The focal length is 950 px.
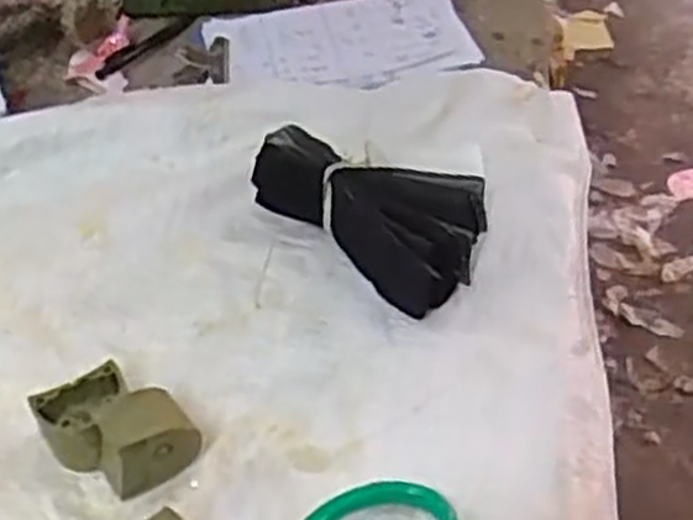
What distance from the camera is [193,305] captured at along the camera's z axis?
54.4 cm

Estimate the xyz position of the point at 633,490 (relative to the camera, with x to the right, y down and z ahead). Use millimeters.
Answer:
(361, 290, 1207)

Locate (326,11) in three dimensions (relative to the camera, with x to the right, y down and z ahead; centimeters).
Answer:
(-1.6, -20.7, 78.6)

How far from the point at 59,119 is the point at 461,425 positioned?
0.353 meters

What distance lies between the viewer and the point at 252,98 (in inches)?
26.23

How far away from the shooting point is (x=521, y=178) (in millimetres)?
593

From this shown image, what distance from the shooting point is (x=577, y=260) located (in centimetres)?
54.9

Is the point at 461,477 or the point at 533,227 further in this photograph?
the point at 533,227

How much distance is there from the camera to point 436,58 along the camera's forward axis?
27.59 inches

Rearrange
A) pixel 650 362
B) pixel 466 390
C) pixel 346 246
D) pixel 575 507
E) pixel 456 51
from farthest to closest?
pixel 650 362, pixel 456 51, pixel 346 246, pixel 466 390, pixel 575 507

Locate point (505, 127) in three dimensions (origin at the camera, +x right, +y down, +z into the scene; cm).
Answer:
(10.6, -8.8, 62.7)

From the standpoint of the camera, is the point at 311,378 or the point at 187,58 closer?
the point at 311,378

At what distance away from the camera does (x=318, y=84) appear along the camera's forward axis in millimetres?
693

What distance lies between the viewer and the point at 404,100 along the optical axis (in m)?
0.652

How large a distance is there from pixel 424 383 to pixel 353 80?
11.50 inches

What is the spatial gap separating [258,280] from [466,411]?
15.1 cm

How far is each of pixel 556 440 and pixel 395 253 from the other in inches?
5.25

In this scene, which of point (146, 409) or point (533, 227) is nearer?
point (146, 409)

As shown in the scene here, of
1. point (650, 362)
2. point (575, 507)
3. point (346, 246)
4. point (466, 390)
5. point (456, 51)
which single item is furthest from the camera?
point (650, 362)

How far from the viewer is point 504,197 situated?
578 mm

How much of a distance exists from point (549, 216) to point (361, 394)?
0.168 metres

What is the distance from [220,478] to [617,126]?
1529mm

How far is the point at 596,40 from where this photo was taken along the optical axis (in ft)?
6.658
